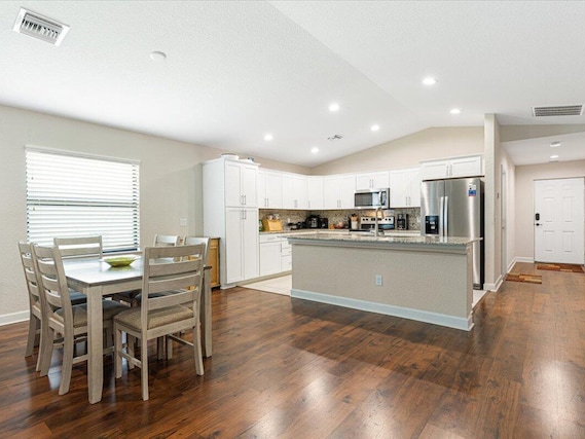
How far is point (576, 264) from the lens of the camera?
7.59 m

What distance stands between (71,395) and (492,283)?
5423mm

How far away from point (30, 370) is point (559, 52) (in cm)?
509

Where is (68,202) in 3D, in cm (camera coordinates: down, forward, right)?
(-22, 422, -284)

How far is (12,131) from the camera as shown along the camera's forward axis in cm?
374

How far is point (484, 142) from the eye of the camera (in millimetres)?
5129

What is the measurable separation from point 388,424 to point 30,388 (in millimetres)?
2414

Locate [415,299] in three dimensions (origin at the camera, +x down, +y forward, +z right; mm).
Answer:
(912, 3761, 1404)

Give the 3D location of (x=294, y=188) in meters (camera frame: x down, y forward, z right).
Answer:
(-0.66, 7.09, 0.04)

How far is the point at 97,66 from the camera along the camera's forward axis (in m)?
3.13

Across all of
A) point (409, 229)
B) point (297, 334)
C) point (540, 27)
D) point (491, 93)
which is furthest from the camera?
point (409, 229)

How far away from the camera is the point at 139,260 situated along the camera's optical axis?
316 centimetres

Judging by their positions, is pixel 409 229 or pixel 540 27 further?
pixel 409 229

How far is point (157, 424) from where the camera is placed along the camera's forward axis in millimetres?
1905

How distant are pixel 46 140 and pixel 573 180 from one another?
10030 millimetres

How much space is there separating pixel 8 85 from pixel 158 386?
3249 millimetres

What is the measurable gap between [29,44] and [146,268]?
7.30 ft

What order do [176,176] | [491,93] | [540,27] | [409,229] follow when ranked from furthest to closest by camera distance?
[409,229]
[176,176]
[491,93]
[540,27]

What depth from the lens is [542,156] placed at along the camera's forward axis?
6.97 meters

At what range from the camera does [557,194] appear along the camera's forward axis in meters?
7.76

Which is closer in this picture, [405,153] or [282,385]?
[282,385]

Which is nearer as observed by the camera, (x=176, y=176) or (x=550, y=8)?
(x=550, y=8)

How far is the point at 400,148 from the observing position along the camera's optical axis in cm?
671
